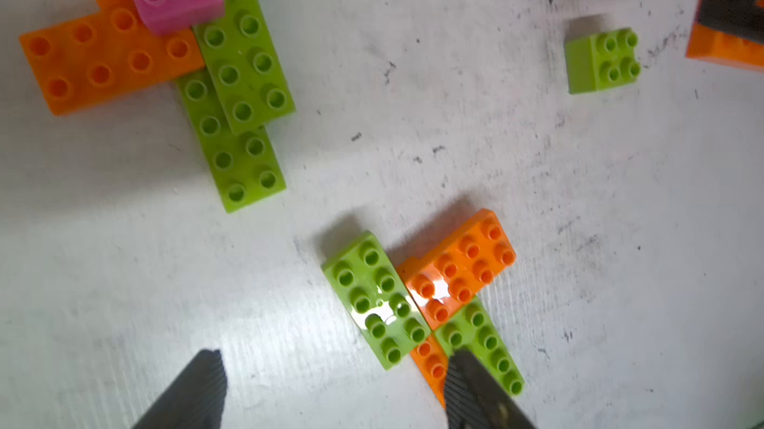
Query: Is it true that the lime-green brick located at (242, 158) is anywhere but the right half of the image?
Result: Yes.
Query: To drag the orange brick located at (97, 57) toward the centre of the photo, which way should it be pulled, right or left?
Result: Right.
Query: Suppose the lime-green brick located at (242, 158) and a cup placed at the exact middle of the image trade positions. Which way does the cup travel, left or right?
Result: Left.
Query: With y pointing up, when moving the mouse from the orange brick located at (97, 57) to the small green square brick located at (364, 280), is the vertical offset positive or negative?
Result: Negative.
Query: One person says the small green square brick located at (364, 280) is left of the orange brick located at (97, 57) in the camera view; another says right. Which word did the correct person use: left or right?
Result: Right.
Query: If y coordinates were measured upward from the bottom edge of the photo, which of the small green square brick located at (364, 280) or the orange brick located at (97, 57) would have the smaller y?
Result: The small green square brick.
